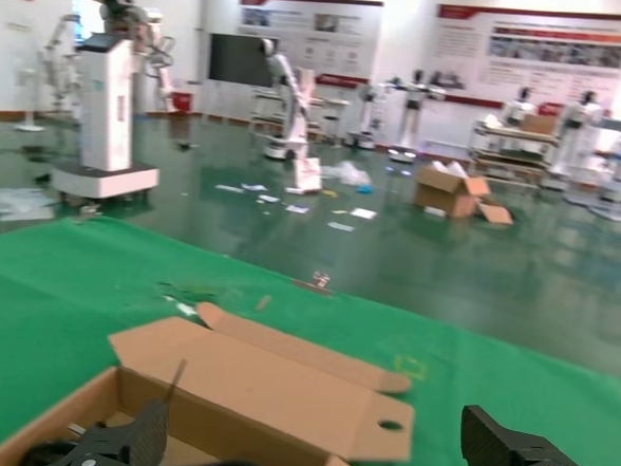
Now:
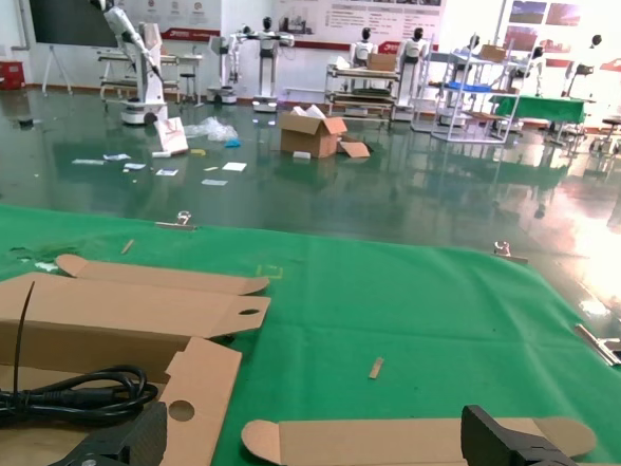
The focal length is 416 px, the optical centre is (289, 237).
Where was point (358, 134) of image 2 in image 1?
[499, 197]
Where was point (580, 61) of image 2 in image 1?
out of view
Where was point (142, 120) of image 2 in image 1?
[282, 156]
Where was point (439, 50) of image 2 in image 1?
[612, 116]
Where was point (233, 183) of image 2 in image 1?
[359, 230]
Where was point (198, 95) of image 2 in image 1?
[337, 137]
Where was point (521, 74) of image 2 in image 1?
out of view
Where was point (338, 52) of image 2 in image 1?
[489, 109]
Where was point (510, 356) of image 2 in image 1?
out of view
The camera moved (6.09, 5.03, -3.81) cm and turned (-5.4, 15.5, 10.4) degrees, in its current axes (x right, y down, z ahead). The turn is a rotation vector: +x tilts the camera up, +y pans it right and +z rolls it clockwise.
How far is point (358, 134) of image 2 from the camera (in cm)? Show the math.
In image 1: (499, 197)
Lens distortion: small
Corrected for the turn = (499, 197) rotated by (5.4, -15.5, -10.4) degrees = (362, 137)
Parallax in x = 362 - 358 = 4 px, too small to triangulate
Estimated depth: about 498.8 cm
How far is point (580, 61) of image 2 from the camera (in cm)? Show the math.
In image 1: out of view, so can't triangulate
Estimated depth: about 487.0 cm
